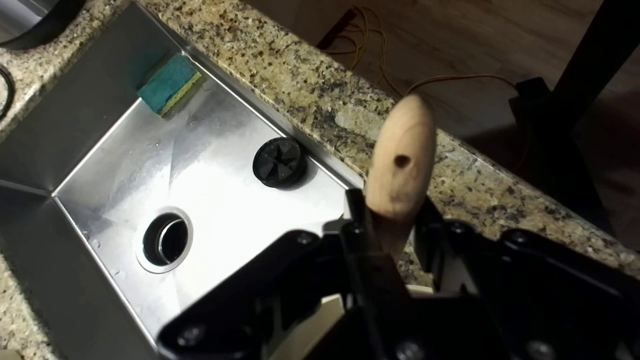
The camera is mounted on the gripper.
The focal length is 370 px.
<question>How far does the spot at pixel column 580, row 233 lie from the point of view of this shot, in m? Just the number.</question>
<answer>0.316</answer>
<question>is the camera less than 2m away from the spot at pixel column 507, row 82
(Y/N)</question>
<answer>Y.</answer>
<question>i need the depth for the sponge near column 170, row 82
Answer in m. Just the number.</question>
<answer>0.684</answer>
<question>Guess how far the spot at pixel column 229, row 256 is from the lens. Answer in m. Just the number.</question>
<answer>0.580</answer>
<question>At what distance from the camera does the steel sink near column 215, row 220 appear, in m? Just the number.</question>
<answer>0.607</answer>
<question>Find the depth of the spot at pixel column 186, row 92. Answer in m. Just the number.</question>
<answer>0.688</answer>
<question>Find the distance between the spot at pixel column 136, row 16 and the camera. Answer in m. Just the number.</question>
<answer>0.614</answer>
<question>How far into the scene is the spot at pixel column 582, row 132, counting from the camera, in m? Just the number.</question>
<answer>1.119</answer>
